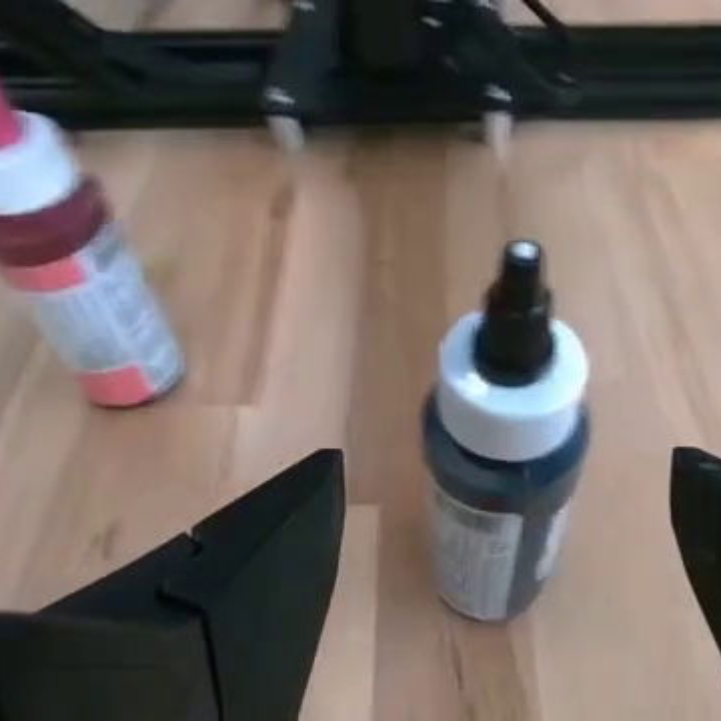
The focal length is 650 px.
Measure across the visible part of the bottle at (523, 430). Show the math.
Real span ≈ 3.2 cm
Endpoints: (423, 430), (587, 430)
Apparent span = 587 - 423 = 164 px
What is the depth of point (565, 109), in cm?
33.8
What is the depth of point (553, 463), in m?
0.122
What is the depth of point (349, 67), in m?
0.323
